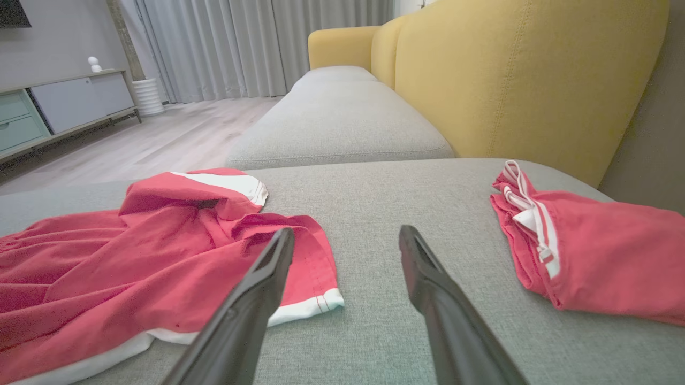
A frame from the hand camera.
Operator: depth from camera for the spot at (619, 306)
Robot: Around 6.5 in
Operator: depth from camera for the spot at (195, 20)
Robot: Around 118.1 in
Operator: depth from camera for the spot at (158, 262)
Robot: Around 8.2 in
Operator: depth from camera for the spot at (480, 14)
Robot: Around 20.7 in
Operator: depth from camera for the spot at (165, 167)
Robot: Around 59.6 in
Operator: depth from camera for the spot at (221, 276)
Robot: Around 7.9 in
